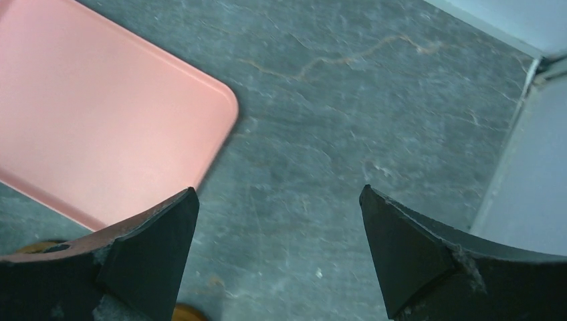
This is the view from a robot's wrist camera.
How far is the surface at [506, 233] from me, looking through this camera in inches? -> about 14.1 in
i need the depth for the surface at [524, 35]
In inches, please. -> about 14.8 in
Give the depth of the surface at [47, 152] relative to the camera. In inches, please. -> about 13.2 in
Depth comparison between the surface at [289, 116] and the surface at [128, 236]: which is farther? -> the surface at [289, 116]
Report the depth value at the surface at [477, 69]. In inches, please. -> about 14.8 in
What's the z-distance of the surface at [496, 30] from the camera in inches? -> about 15.0 in
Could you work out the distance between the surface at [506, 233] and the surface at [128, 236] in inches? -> about 16.9 in
